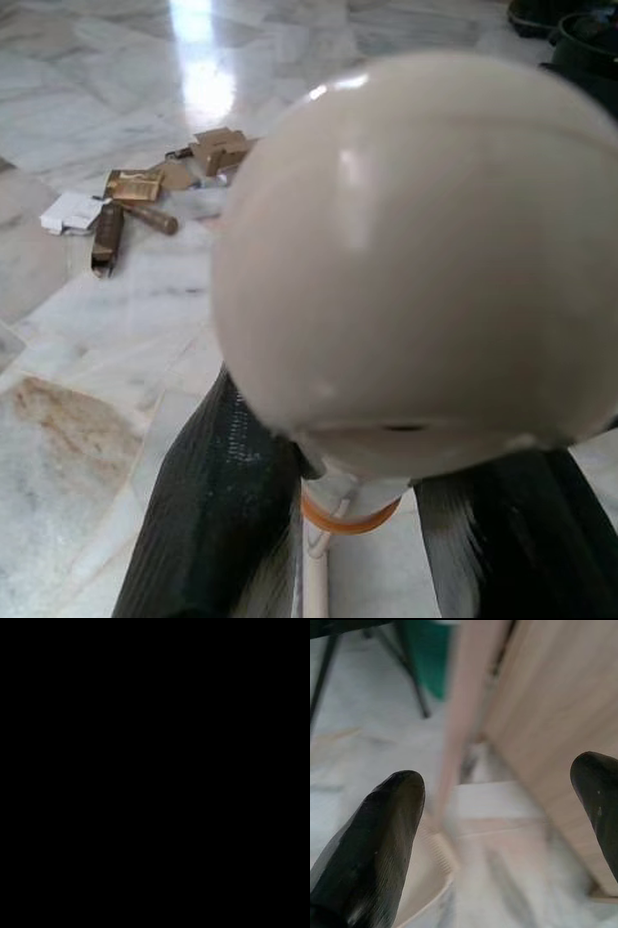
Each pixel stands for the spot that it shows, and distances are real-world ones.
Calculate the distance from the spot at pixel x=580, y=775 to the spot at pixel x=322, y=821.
roughly 74.3 cm
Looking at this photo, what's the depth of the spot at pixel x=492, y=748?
Approximately 89.2 cm.
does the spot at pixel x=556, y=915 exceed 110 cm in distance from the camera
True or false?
False.
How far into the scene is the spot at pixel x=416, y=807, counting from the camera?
Maybe 9.1 cm.
